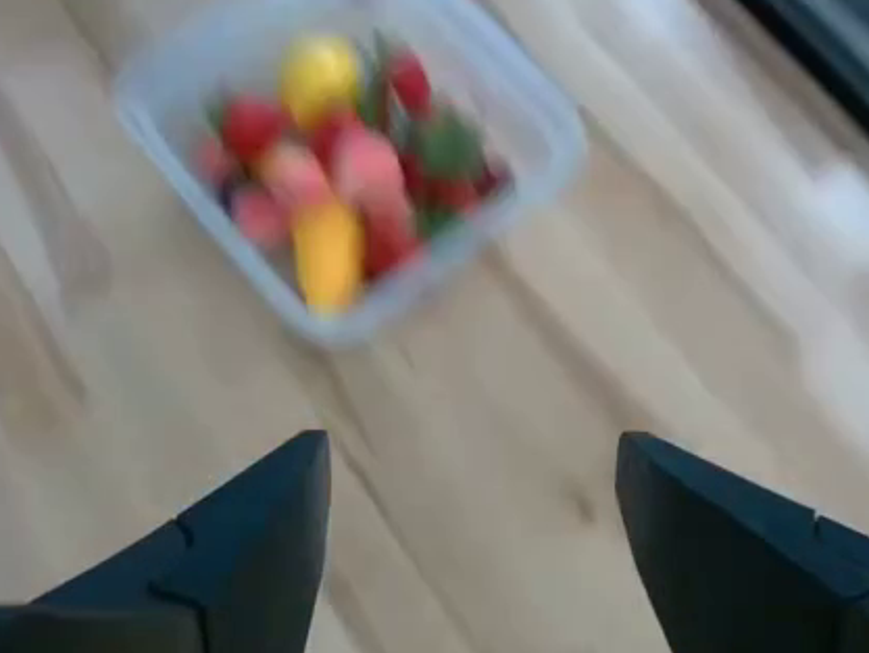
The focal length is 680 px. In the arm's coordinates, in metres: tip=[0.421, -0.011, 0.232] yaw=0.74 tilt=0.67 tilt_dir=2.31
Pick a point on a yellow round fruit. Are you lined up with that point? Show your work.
Yellow round fruit: at (321, 63)
Where the gripper would land if lowered vertically: (450, 531)
Gap right in the picture ≈ -0.067 m
Gap up in the picture ≈ 0.232 m
Picture right, in the arm's axes = (cos(yaw), sin(yaw)) = (cos(0.74), sin(0.74)) = (0.738, 0.674)
Picture up, in the arm's axes = (-sin(yaw), cos(yaw)) = (-0.674, 0.738)
Move = gap right · picture right + gap up · picture up = -0.067 · (0.738, 0.674) + 0.232 · (-0.674, 0.738) = (-0.206, 0.126) m
Target = tip + move = (0.421, -0.011) + (-0.206, 0.126) = (0.215, 0.115) m
Length of the move = √((-0.206)² + 0.126²) = 0.241 m
Lined up (within 0.02 m)? 0.241 ≥ 0.02, so no
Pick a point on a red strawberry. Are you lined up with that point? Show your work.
Red strawberry: at (253, 128)
Where the gripper would land if lowered vertically: (450, 531)
Gap right in the picture ≈ -0.099 m
Gap up in the picture ≈ 0.192 m
Picture right, in the arm's axes = (cos(yaw), sin(yaw)) = (cos(0.74), sin(0.74)) = (0.738, 0.674)
Picture up, in the arm's axes = (-sin(yaw), cos(yaw)) = (-0.674, 0.738)
Move = gap right · picture right + gap up · picture up = -0.099 · (0.738, 0.674) + 0.192 · (-0.674, 0.738) = (-0.202, 0.075) m
Target = tip + move = (0.421, -0.011) + (-0.202, 0.075) = (0.219, 0.064) m
Length of the move = √((-0.202)² + 0.075²) = 0.215 m
Lined up (within 0.02 m)? 0.215 ≥ 0.02, so no
